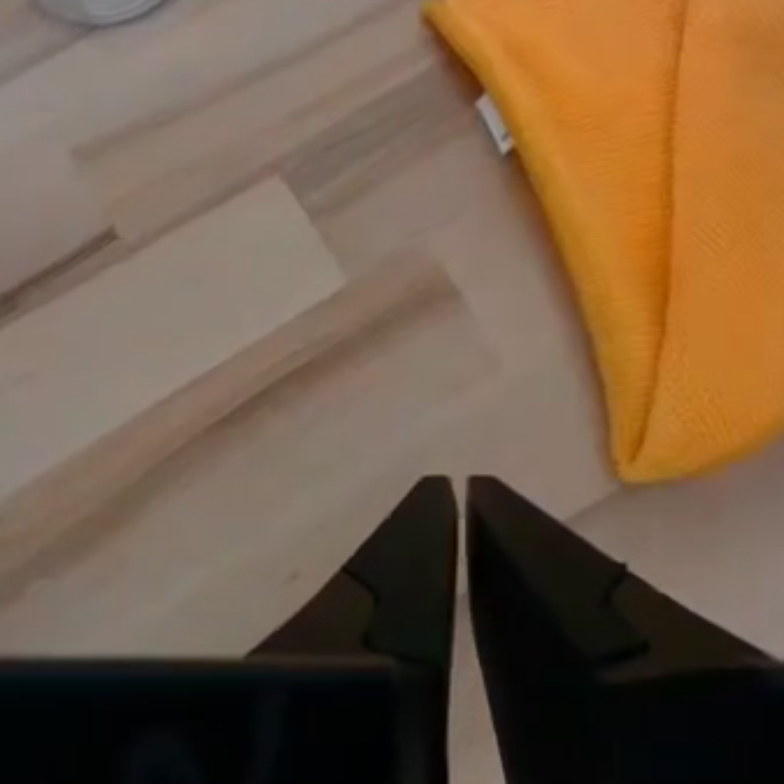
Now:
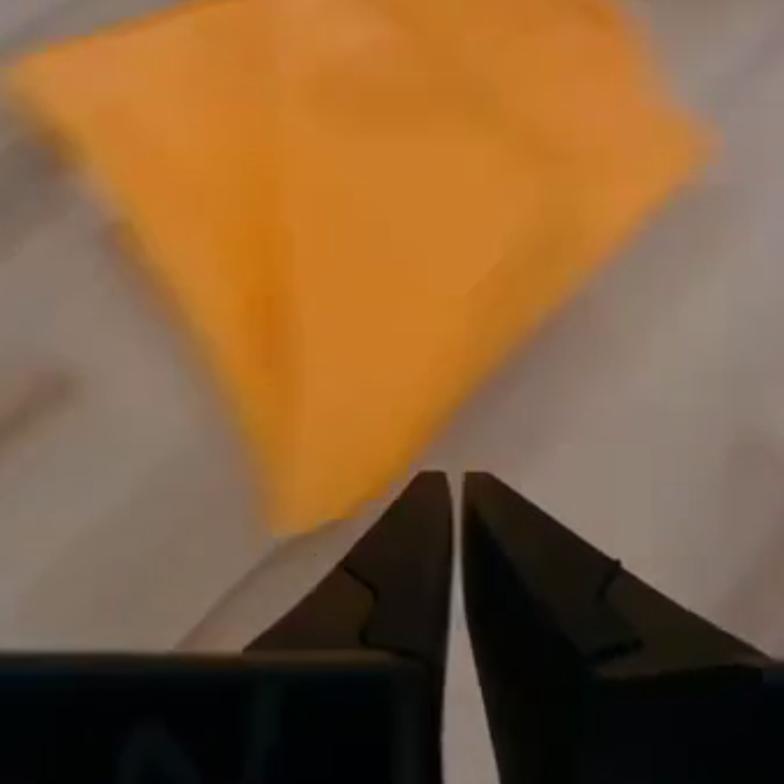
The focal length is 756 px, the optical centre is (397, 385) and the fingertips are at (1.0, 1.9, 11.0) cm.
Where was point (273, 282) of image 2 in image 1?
[661, 223]
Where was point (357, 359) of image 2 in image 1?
[737, 313]
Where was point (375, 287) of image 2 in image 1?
[769, 242]
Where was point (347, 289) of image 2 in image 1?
[738, 241]
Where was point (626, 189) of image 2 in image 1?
out of view
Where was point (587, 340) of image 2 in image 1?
out of view
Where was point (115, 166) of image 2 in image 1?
[514, 94]
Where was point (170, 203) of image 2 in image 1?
[570, 133]
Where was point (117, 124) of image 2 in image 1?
[524, 55]
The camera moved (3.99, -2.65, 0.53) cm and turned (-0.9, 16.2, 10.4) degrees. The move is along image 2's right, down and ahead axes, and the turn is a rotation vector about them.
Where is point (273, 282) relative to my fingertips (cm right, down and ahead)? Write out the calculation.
Match in image 1: (661, 223)
Lens distortion: small
Without the rotation = (661, 223) rotated by (0.9, -16.2, -10.4) degrees = (406, 195)
Disparity in x = 406 − 273 = 133 px
Pixels from centre = 406 − 397 = 9 px
Depth = (focal length × move right − pixels from centre × move ahead) / disparity = (756 × 3.99 − 9 × 0.53) / 133 = (3016.44 − 4.77) / 133 = 3011.67 / 133 = 22.6 cm
Right of the camera = (x − centre x) × depth / focal length = (273 − 397) × 22.6 / 756 = -3.7 cm
Down from the camera = (y − centre y) × depth / focal length = (282 − 385) × 22.6 / 756 = -3.1 cm
Offset = (right, down, depth) − fingertips = (-3.7, -3.1, 22.6) − (1.0, 1.9, 11.0) = (-4.7, -5.0, 11.6) cm
Between the fingers? no
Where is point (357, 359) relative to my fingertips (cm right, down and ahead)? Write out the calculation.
Match in image 1: (737, 313)
Lens distortion: small
Without the rotation = (737, 313) rotated by (0.9, -16.2, -10.4) degrees = (487, 270)
Disparity in x = 487 − 357 = 130 px
Pixels from centre = 487 − 397 = 90 px
Depth = (focal length × move right − pixels from centre × move ahead) / disparity = (756 × 3.99 − 90 × 0.53) / 130 = (3016.44 − 47.7) / 130 = 2968.74 / 130 = 22.8 cm
Right of the camera = (x − centre x) × depth / focal length = (357 − 397) × 22.8 / 756 = -1.2 cm
Down from the camera = (y − centre y) × depth / focal length = (359 − 385) × 22.8 / 756 = -0.8 cm
Offset = (right, down, depth) − fingertips = (-1.2, -0.8, 22.8) − (1.0, 1.9, 11.0) = (-2.2, -2.7, 11.8) cm
Between the fingers? no
